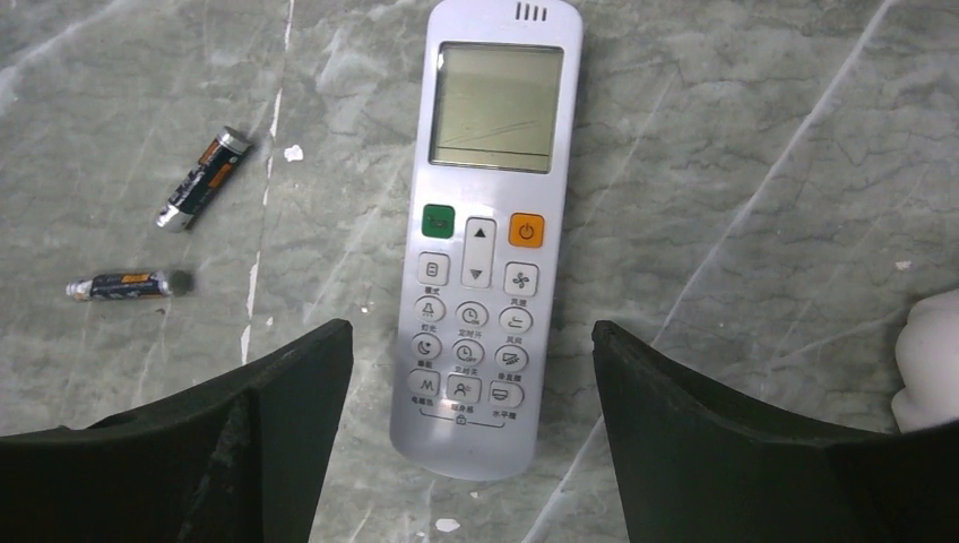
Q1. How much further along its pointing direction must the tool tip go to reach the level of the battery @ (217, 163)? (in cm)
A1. 5.4 cm

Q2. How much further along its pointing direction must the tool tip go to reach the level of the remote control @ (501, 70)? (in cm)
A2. 5.5 cm

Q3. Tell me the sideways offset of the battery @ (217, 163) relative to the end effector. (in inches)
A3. left 3.5 in

